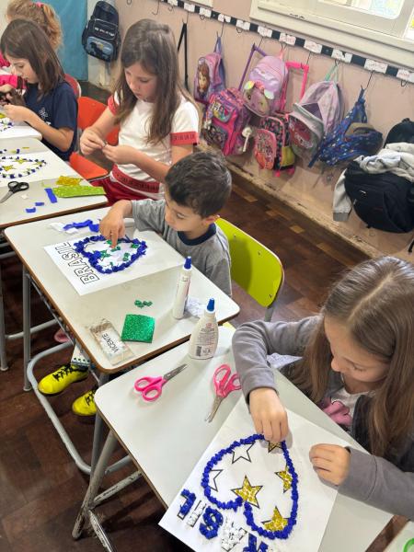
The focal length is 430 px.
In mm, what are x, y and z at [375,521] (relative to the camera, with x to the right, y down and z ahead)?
(299, 434, 755)

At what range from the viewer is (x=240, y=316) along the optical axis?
2213 millimetres

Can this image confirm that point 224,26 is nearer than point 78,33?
Yes

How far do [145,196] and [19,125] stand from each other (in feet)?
2.33

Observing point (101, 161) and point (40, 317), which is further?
point (101, 161)

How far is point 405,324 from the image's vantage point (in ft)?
2.52

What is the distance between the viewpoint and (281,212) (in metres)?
3.21

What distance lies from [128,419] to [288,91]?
280 cm

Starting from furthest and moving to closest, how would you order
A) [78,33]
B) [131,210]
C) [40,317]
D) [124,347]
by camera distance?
1. [78,33]
2. [40,317]
3. [131,210]
4. [124,347]

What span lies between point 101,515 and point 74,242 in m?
0.85

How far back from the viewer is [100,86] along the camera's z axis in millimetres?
4824

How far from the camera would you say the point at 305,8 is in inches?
110

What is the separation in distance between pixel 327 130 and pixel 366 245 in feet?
2.67

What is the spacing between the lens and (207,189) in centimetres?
126

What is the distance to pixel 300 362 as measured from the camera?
104 centimetres

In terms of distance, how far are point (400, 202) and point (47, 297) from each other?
1.95 m

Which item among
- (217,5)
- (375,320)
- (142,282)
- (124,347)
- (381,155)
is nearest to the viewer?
(375,320)

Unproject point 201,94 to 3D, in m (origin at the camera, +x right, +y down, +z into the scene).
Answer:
(-0.05, -1.49, 3.48)

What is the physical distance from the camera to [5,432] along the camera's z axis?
4.90 feet

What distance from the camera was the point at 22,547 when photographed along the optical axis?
1225 mm

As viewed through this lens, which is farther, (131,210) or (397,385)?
(131,210)

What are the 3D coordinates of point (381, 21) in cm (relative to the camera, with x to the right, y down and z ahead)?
(101, -147, 246)

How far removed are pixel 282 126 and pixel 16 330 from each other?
7.03 feet
